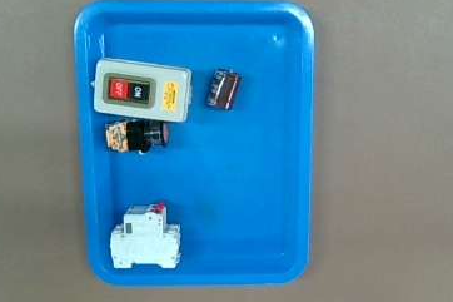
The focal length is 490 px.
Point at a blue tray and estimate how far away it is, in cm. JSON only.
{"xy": [232, 174], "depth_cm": 59.3}
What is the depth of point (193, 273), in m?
0.58
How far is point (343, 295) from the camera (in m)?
0.63
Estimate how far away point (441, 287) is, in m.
0.63
